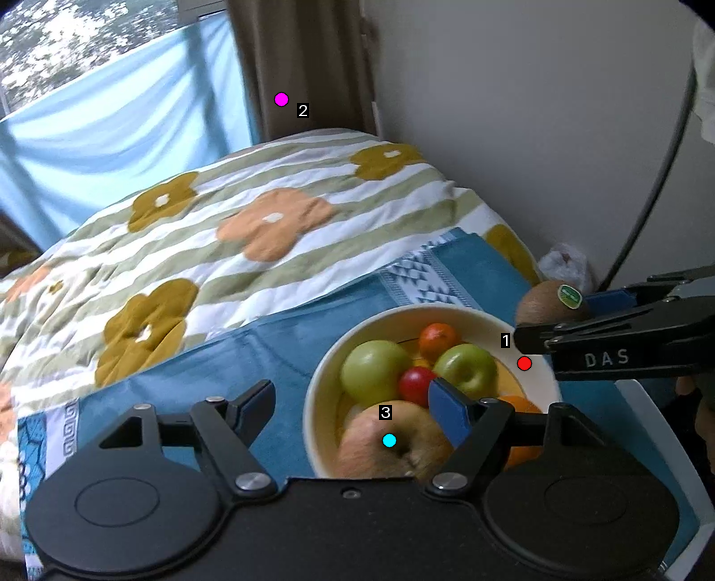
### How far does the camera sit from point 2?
112.9 centimeters.

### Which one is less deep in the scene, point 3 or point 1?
Point 3.

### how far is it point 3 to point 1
15.0 centimeters.

